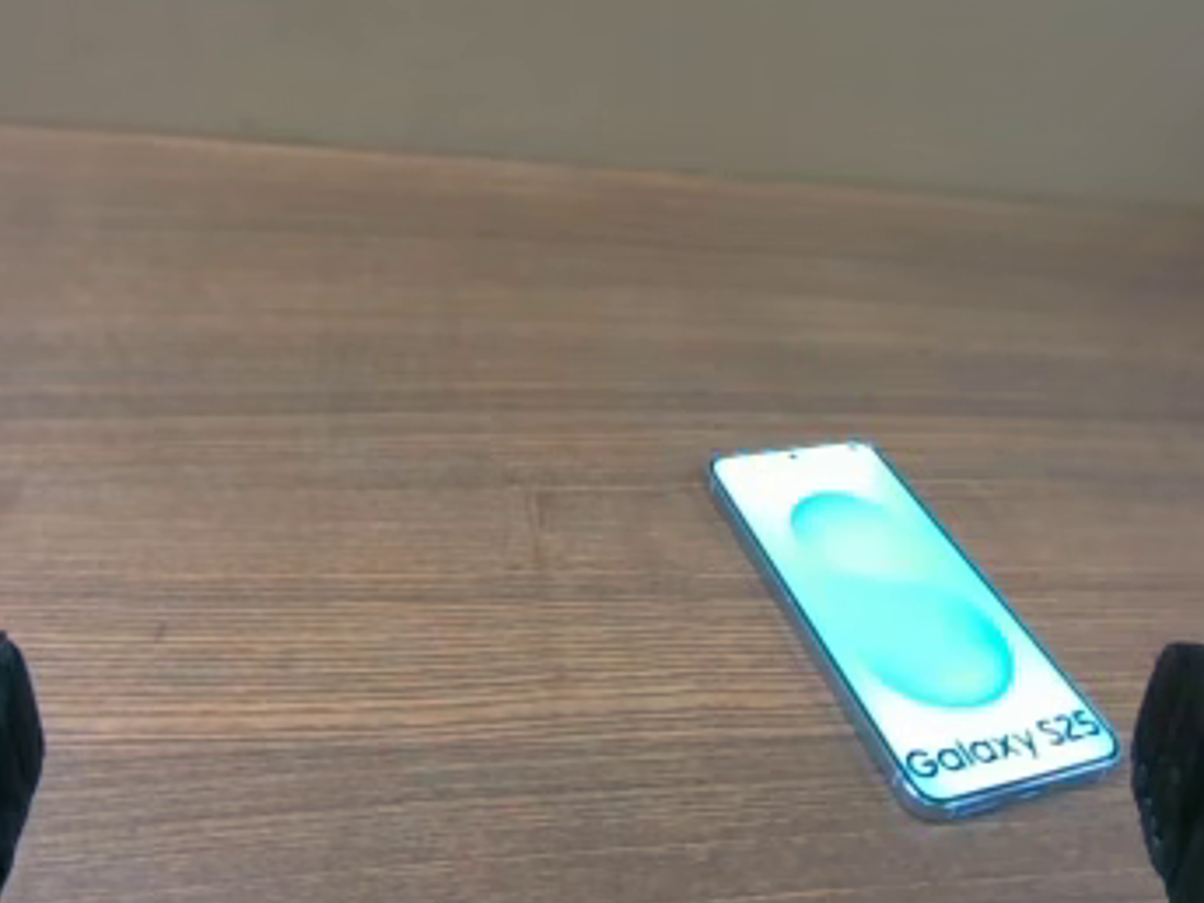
Prompt: Looking at this photo directly, which side of the picture is the phone on, left or right?
Response: right

Prompt: In photo terms, if a rope tied to the phone is pulled rightwards, does the phone move toward the centre or away from the centre?
Response: away from the centre

